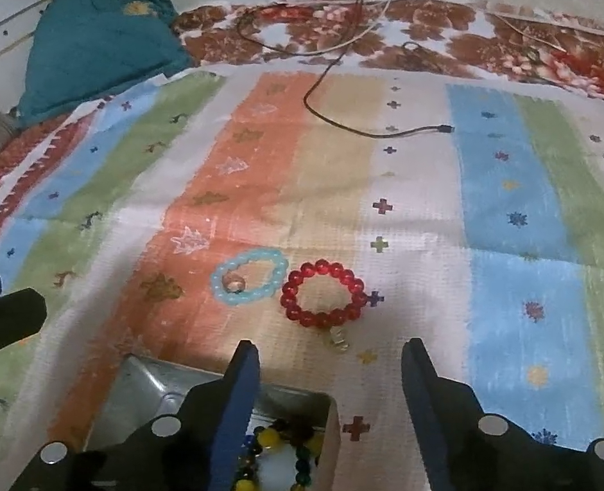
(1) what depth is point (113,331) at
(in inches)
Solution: 12.3 inches
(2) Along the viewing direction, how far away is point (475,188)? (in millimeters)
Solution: 403 millimeters
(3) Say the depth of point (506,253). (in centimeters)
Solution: 33.0 centimeters
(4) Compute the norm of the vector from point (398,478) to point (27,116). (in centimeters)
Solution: 90.1 centimeters
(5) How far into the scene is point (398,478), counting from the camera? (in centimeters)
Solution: 21.6 centimeters
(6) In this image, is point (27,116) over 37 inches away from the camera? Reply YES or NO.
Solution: NO
